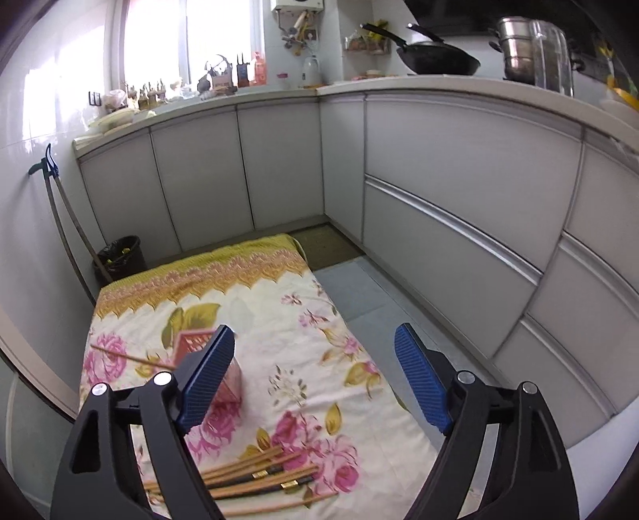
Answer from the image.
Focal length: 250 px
The spot at x=302, y=325 or the spot at x=287, y=159, which one's closer?

The spot at x=302, y=325 is nearer the lens.

the spot at x=292, y=244 further than 30 centimetres from cam
(yes/no)

yes

Looking at this photo, what's the depth of the spot at x=344, y=247?

I'd estimate 125.1 centimetres.

